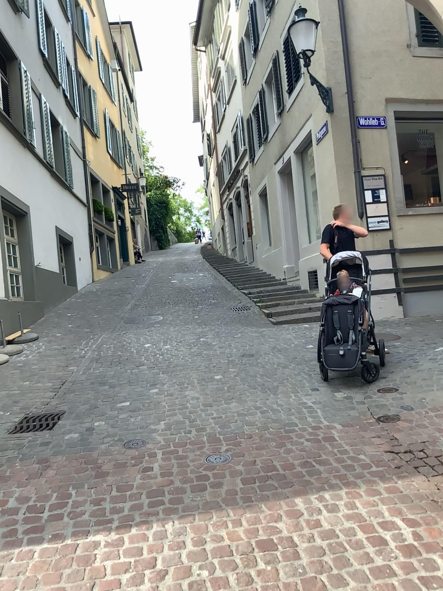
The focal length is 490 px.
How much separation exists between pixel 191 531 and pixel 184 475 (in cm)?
60

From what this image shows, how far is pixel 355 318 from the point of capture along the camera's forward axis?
195 inches

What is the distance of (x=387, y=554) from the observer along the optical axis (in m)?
2.21

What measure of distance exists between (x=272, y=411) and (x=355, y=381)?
1038 millimetres

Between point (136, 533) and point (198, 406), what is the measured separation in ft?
6.07

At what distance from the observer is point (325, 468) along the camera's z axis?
10.1 feet

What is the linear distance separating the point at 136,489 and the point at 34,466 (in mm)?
832

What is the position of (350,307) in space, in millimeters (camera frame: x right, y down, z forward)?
(1303, 180, 4918)

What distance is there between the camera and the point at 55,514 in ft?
8.89

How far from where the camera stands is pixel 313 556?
88.0 inches

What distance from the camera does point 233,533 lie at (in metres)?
2.45

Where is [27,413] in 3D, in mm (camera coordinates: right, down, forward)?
(-1787, 1151, 4559)

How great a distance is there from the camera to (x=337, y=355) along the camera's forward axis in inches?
186

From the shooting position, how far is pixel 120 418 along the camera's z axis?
13.8ft

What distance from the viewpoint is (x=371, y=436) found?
11.7 ft

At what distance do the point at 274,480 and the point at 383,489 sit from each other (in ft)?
2.04

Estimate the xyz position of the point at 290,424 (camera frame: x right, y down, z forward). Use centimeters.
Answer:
(55, 106, 384)
